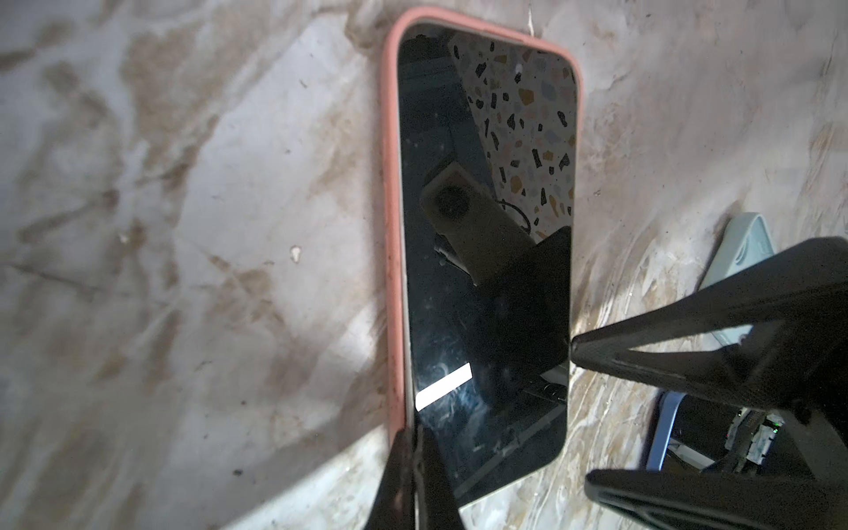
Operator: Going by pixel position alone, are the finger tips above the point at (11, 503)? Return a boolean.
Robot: True.
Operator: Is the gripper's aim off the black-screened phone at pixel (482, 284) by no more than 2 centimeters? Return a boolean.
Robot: False
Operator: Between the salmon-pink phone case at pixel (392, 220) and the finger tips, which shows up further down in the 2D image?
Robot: The finger tips.
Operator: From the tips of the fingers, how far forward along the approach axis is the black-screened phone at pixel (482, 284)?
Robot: About 3.1 centimeters.
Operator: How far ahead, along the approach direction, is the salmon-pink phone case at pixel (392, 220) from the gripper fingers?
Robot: About 2.9 centimeters.
